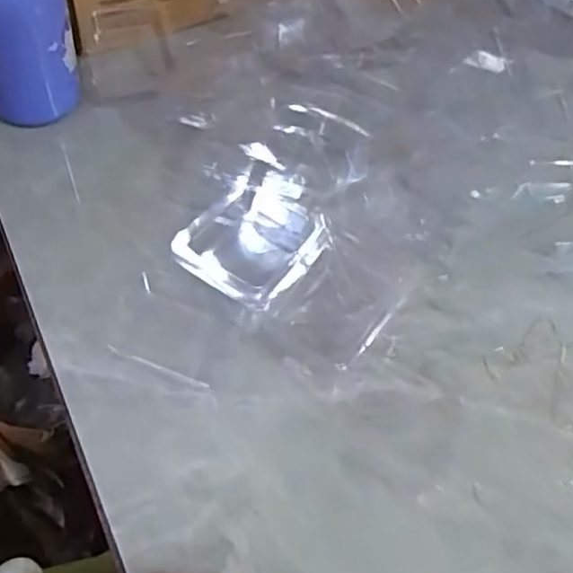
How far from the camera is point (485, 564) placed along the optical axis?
368mm

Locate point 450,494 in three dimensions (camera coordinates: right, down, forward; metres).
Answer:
(0.089, 0.113, 0.387)

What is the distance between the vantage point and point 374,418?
407 mm

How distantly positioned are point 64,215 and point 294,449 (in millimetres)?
237

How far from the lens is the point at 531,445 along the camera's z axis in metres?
0.411

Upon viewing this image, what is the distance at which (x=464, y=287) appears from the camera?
0.476m

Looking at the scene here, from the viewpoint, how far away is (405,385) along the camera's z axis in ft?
1.387

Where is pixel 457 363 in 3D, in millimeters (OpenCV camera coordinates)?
(107, 48, 439)

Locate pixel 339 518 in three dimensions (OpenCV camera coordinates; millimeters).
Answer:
(27, 123, 371)

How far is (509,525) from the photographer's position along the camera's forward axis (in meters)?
0.382

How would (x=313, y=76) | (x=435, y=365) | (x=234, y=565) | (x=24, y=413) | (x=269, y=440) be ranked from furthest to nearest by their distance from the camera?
(x=24, y=413)
(x=313, y=76)
(x=435, y=365)
(x=269, y=440)
(x=234, y=565)

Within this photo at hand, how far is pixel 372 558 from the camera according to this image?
361 mm

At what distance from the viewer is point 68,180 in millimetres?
500

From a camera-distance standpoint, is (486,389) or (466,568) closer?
(466,568)

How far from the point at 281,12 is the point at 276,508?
1.463 feet

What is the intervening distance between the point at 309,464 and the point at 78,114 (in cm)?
34.1

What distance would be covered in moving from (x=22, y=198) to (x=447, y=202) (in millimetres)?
319

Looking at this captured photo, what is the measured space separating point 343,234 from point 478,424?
0.151 meters

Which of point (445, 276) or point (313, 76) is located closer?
point (445, 276)

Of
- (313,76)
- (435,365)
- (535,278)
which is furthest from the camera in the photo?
(313,76)

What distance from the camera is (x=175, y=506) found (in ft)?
1.207

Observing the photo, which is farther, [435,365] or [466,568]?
[435,365]

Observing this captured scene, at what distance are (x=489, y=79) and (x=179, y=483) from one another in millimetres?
444
